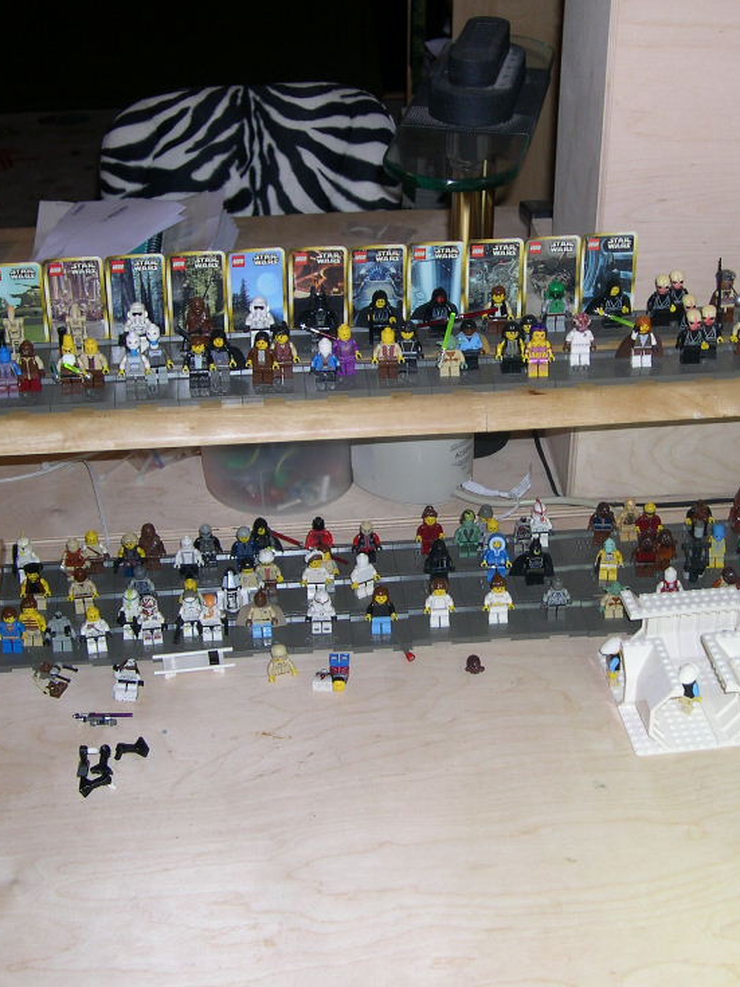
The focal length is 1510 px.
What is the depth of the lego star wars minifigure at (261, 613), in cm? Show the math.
Edge pixels: (245, 605), (272, 641)
Real size ≈ 3.7 cm
Size in pixels = √((272 - 245)² + (641 - 605)²) = 45 px
Depth = focal length · real size / size in pixels = 1510 · 3.7 / 45 = 124.2 cm
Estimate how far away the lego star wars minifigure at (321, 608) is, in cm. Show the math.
Edge pixels: (317, 590), (328, 634)
Real size ≈ 3.8 cm
Size in pixels = √((328 - 317)² + (634 - 590)²) = 45 px
Depth = focal length · real size / size in pixels = 1510 · 3.8 / 45 = 127.5 cm
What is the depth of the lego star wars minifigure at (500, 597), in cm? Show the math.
Edge pixels: (498, 574), (498, 627)
Real size ≈ 4.5 cm
Size in pixels = 627 - 574 = 53 px
Depth = focal length · real size / size in pixels = 1510 · 4.5 / 53 = 128.2 cm
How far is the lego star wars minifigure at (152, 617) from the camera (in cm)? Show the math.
Edge pixels: (150, 594), (150, 645)
Real size ≈ 4.1 cm
Size in pixels = 645 - 594 = 51 px
Depth = focal length · real size / size in pixels = 1510 · 4.1 / 51 = 121.4 cm
